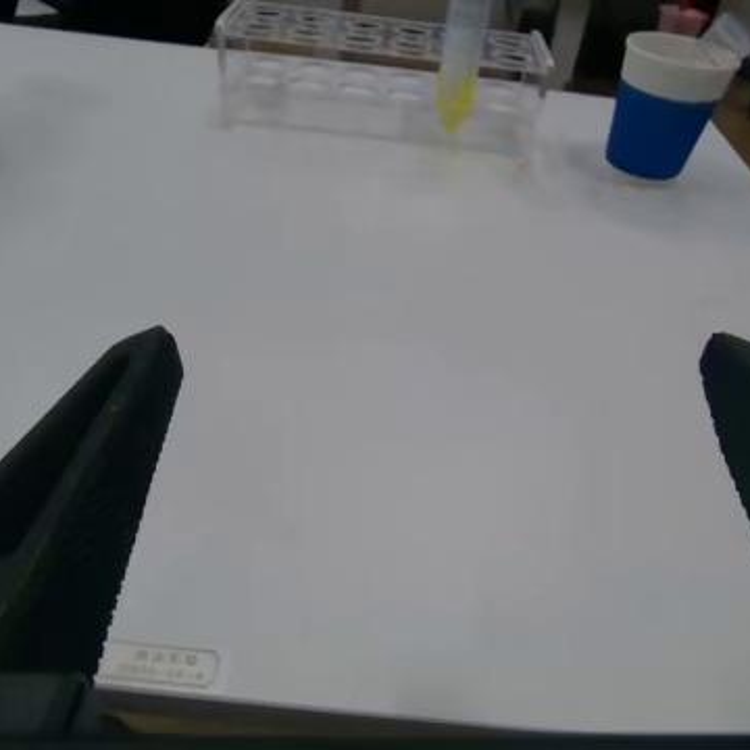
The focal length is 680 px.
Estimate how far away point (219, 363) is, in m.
0.324
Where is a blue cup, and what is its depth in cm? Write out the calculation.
Position in the image: (680, 69)
Endpoints: (618, 98), (710, 116)
Size in the image = √((710 - 618)² + (116 - 98)²) = 94 px
Physical size ≈ 6.4 cm
Distance from the camera = focal length × physical size / size in the image = 680 × 6.4 / 94 = 46.3 cm
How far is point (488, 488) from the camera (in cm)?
28.6
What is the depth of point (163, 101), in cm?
53.9
